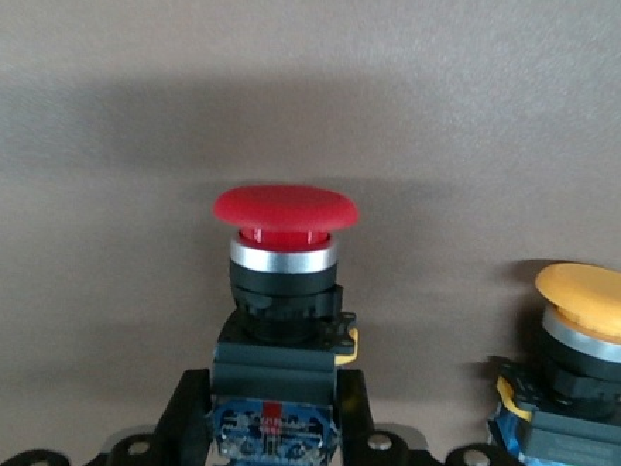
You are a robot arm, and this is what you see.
Query: Next, the distance between the button at column 280, row 284 and the orange-capped switch at column 587, row 353. (Unit: inches) Format: JSON
Result: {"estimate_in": 3.5}
Query: From the spot at pixel column 431, row 215, how far is the spot at pixel column 326, row 170? (Unit: inches) Format: JSON
Result: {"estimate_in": 1.4}
Query: From the camera's point of view, which is nearer: the orange-capped switch at column 587, row 353 or the spot at pixel column 474, row 304? Format: JSON
Result: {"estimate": "orange-capped switch at column 587, row 353"}
Query: How far are the spot at pixel column 59, row 84 and the spot at pixel column 599, row 302 from each other? (Unit: inches) Format: JSON
Result: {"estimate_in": 6.8}
Query: Say which is more distant from the camera: the spot at pixel column 326, row 170 or the button at column 280, row 284. Format: JSON
Result: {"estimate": "spot at pixel column 326, row 170"}
Query: what is distance of the spot at pixel column 580, row 397 to the camera
(Unit: inches) Format: JSON
Result: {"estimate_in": 6.2}
